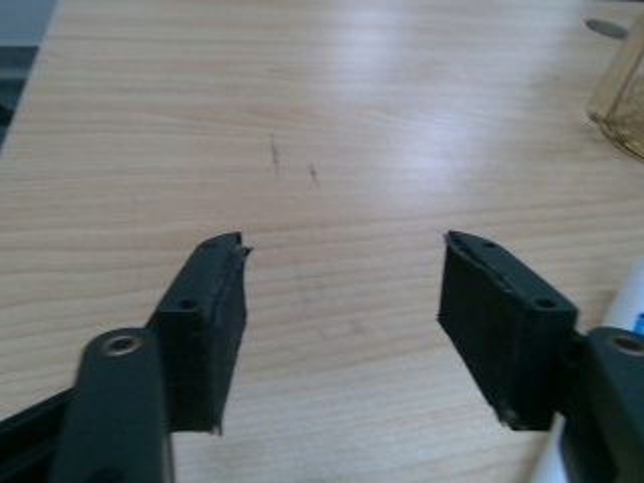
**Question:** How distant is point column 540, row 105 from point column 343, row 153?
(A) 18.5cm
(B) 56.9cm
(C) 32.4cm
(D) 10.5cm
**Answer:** A

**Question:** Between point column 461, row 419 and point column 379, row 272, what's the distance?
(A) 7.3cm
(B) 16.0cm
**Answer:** A

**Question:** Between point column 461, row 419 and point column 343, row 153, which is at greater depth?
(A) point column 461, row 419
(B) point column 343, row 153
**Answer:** B

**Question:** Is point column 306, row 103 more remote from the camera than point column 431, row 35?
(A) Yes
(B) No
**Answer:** B

